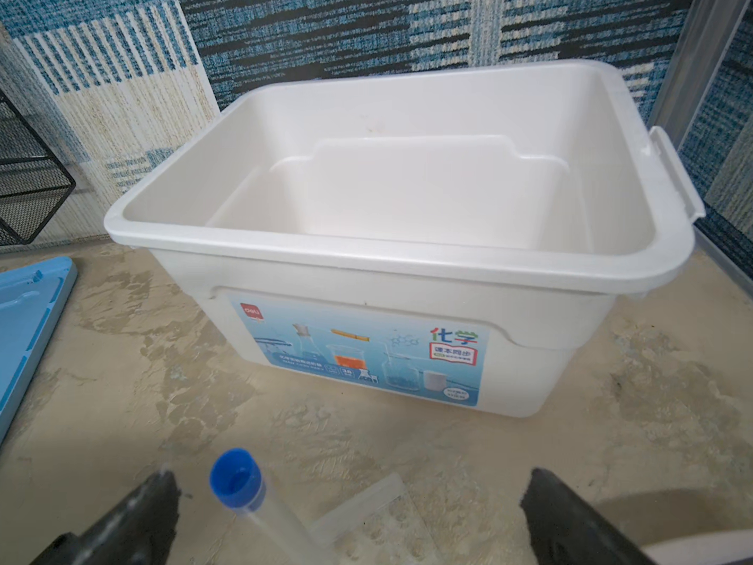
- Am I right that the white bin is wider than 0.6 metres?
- No.
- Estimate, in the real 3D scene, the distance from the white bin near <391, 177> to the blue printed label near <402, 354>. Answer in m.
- 0.203 metres.
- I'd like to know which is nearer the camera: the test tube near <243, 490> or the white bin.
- The test tube.
